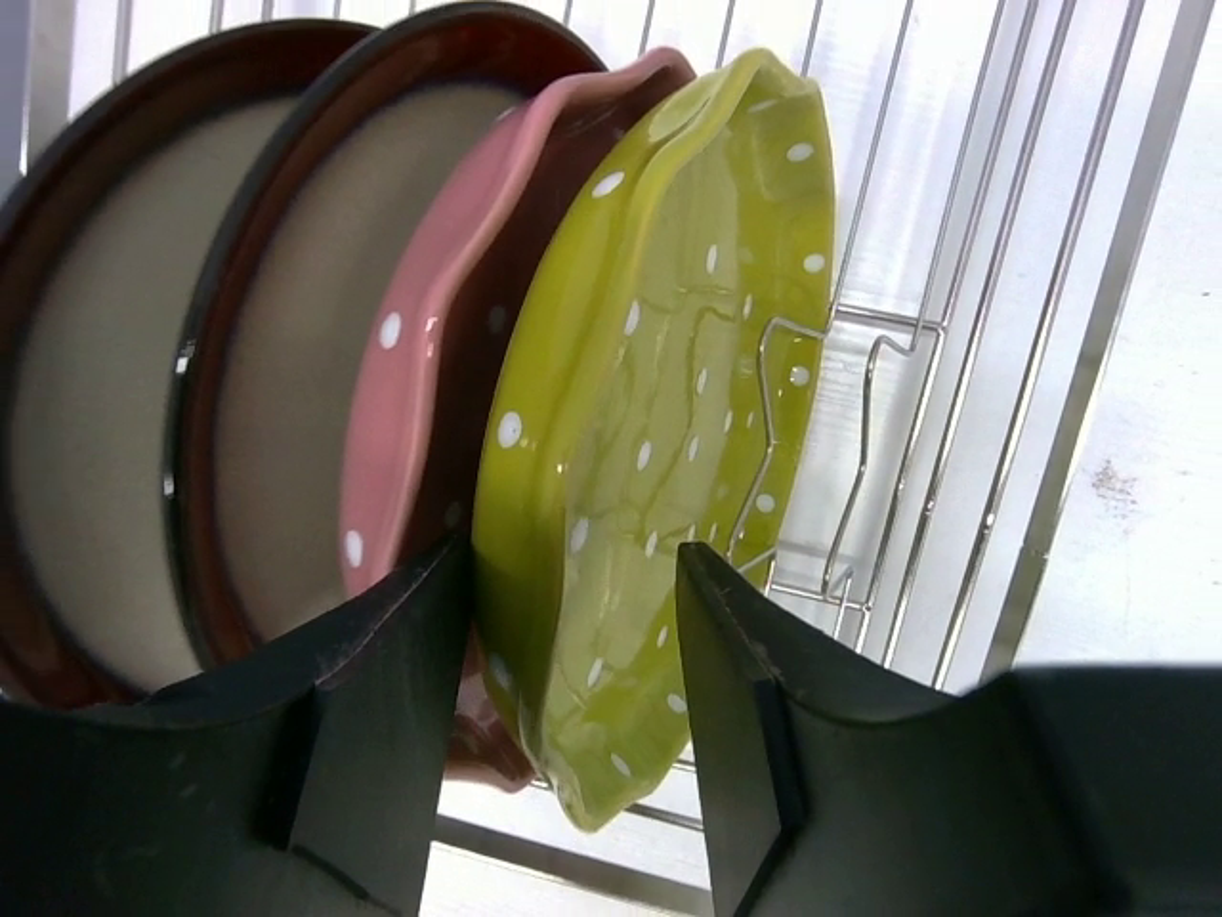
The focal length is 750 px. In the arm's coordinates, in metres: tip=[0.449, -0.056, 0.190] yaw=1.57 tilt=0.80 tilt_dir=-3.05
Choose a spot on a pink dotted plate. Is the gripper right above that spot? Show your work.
Pink dotted plate: at (440, 339)
Where the gripper would land: (576, 555)
Offset right in the picture ≈ -0.020 m
Offset up in the picture ≈ 0.041 m
Picture right, in the arm's axes = (cos(yaw), sin(yaw)) = (cos(1.57), sin(1.57)) = (0.001, 1.000)
Picture up, in the arm's axes = (-sin(yaw), cos(yaw)) = (-1.000, 0.001)
Move = offset right * picture right + offset up * picture up = -0.020 * (0.001, 1.000) + 0.041 * (-1.000, 0.001) = (-0.041, -0.020) m
Goal = tip + move = (0.449, -0.056) + (-0.041, -0.020) = (0.408, -0.076) m
Length of the move = sqrt((-0.041)^2 + (-0.020)^2) = 0.046 m
Lined up (within 0.02 m)? 0.046 >= 0.02, so no
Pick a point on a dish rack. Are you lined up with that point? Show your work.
Dish rack: at (1003, 132)
Where the gripper would land: (576, 555)
Offset right in the picture ≈ 0.142 m
Offset up in the picture ≈ 0.132 m
Picture right, in the arm's axes = (cos(yaw), sin(yaw)) = (cos(1.57), sin(1.57)) = (0.001, 1.000)
Picture up, in the arm's axes = (-sin(yaw), cos(yaw)) = (-1.000, 0.001)
Move = offset right * picture right + offset up * picture up = 0.142 * (0.001, 1.000) + 0.132 * (-1.000, 0.001) = (-0.132, 0.142) m
Goal = tip + move = (0.449, -0.056) + (-0.132, 0.142) = (0.317, 0.086) m
Length of the move = sqrt((-0.132)^2 + 0.142^2) = 0.194 m
Lined up (within 0.02 m)? 0.194 >= 0.02, so no
